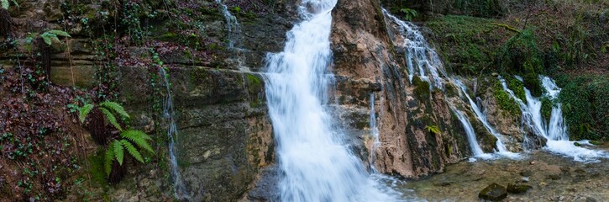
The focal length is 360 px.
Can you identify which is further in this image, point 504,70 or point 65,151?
point 504,70

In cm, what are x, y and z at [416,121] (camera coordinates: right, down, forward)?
(280, 52, 898)

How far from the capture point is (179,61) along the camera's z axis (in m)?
6.76

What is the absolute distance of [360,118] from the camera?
29.0 ft

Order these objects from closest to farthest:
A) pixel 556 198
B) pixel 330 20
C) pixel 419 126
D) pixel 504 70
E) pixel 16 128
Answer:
pixel 16 128 → pixel 556 198 → pixel 419 126 → pixel 330 20 → pixel 504 70

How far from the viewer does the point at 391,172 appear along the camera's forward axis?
8500 mm

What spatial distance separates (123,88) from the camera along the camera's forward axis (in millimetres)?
5637

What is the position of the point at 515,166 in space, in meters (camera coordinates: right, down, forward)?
(5.13, 1.58, 8.73)

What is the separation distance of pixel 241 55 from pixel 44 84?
4.34 meters

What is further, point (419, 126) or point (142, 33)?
point (419, 126)

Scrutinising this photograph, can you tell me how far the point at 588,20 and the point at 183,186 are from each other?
2026 centimetres

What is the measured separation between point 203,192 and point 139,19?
354cm

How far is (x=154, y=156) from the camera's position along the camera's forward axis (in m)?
5.65

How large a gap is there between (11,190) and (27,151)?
515 mm

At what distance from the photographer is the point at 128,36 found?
21.1 ft

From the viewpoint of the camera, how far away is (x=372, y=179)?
26.8ft

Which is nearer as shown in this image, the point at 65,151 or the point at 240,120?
the point at 65,151

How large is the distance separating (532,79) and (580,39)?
516cm

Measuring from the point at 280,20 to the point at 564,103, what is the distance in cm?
1018

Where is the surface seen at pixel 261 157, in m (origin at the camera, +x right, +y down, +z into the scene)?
(-0.86, 1.14, 7.20)

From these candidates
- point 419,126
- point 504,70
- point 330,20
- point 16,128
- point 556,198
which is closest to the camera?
point 16,128

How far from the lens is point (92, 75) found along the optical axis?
18.2 feet

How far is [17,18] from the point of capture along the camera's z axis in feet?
18.5
